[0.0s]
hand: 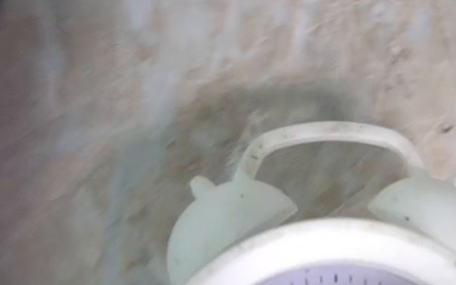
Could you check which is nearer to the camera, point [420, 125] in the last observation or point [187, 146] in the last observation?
point [420, 125] in the last observation
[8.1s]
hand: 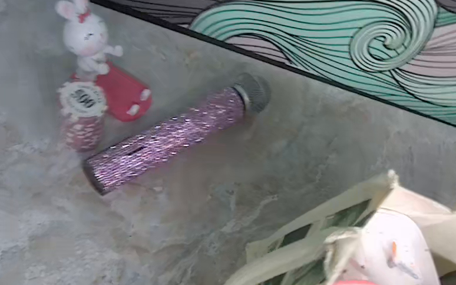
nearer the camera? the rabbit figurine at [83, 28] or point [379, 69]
the rabbit figurine at [83, 28]
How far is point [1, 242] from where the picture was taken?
0.410 m
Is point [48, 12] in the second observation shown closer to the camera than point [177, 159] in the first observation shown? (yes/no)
no
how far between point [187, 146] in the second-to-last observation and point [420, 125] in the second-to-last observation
0.089 m
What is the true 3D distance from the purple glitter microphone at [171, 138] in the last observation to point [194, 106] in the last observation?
0.049 m
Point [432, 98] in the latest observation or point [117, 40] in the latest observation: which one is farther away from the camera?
point [432, 98] in the latest observation
